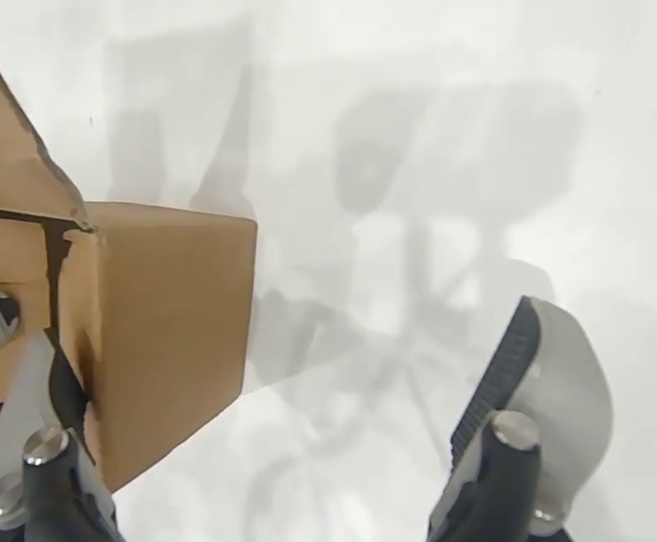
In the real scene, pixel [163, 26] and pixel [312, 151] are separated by 3.5 inches, point to point.
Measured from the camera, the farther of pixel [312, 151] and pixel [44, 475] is pixel [312, 151].
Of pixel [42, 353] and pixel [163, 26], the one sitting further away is pixel [163, 26].
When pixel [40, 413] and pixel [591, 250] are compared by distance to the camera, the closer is pixel [40, 413].
